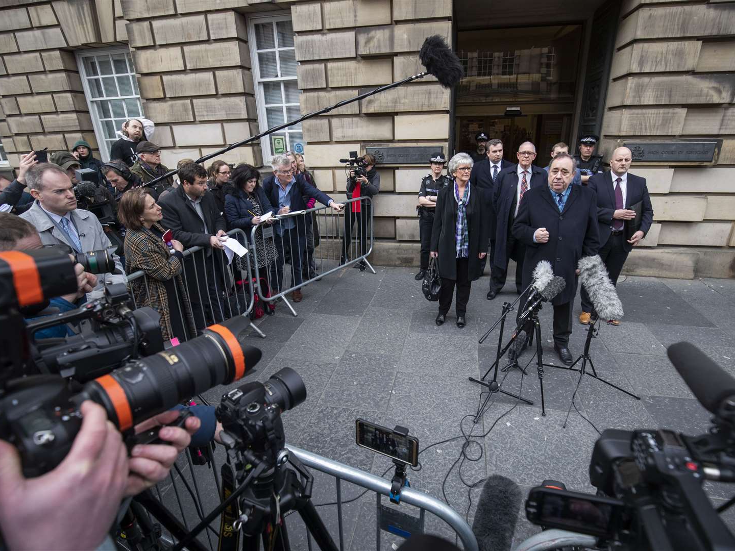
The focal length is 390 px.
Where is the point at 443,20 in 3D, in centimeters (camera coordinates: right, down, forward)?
(122, -405, 613)

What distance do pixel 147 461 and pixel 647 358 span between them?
4727mm

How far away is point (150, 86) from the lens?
793 centimetres

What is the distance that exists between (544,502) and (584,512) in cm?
10

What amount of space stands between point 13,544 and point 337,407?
9.53 ft

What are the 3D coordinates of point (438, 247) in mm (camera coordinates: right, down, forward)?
(871, -337, 4678)

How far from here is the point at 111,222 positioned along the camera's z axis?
4718 mm

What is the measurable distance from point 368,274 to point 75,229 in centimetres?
435

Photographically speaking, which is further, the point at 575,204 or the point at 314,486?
the point at 575,204

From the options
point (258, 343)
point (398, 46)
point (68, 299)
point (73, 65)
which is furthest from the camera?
point (73, 65)

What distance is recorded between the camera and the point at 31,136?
32.3 feet

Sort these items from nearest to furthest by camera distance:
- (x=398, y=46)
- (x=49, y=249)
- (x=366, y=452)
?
1. (x=49, y=249)
2. (x=366, y=452)
3. (x=398, y=46)

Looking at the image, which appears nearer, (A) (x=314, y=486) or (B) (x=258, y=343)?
(A) (x=314, y=486)

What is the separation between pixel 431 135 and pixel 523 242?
3362 mm

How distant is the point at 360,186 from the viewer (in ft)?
22.2

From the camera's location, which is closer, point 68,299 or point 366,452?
point 68,299

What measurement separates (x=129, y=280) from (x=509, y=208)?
463cm

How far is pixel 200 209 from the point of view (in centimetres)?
467

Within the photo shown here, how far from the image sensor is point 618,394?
139 inches

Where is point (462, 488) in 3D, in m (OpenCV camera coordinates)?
(0.66, 1.47, 2.66)

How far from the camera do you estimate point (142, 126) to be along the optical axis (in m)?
6.51

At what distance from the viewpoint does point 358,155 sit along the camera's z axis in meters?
7.10

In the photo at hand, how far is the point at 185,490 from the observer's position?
286 cm
